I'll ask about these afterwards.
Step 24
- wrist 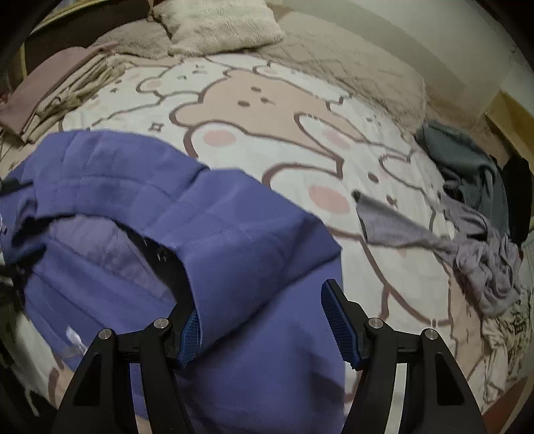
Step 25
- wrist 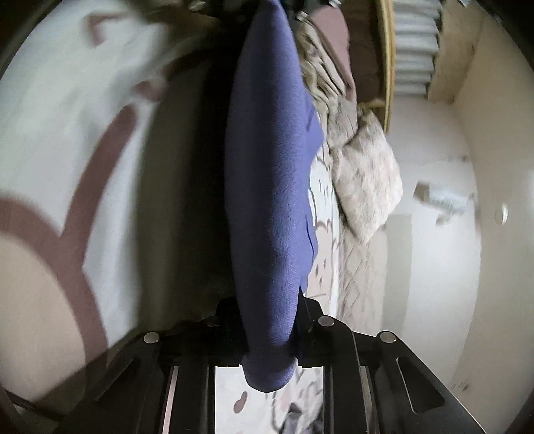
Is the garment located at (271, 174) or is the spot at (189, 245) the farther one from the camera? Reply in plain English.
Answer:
Farther: the spot at (189, 245)
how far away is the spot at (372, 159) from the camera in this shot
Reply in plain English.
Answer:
About 61.7 cm from the camera.
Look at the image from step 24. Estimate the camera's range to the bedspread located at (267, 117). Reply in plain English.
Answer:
About 31.9 cm from the camera.
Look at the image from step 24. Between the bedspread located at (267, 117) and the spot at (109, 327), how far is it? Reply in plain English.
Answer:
Estimated: 36.1 cm.
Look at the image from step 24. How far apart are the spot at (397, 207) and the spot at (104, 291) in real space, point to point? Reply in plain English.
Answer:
That's roughly 39.9 cm.
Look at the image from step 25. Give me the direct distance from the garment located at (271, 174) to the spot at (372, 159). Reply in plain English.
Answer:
About 69.2 cm apart.
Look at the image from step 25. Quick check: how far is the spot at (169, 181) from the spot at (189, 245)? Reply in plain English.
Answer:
approx 3.1 cm
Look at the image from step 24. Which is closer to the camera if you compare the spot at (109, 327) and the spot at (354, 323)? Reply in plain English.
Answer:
The spot at (354, 323) is nearer the lens.
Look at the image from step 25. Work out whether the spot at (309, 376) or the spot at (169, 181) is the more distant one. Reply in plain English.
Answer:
The spot at (309, 376) is deeper.
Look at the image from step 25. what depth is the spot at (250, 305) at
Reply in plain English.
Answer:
About 7.8 cm from the camera.
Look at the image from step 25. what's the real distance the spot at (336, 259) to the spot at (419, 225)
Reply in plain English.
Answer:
That's roughly 84.8 cm.
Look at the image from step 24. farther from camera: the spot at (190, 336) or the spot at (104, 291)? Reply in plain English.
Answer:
The spot at (104, 291) lies farther out.
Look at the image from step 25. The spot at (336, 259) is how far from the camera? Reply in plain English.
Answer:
That's 56.9 cm.
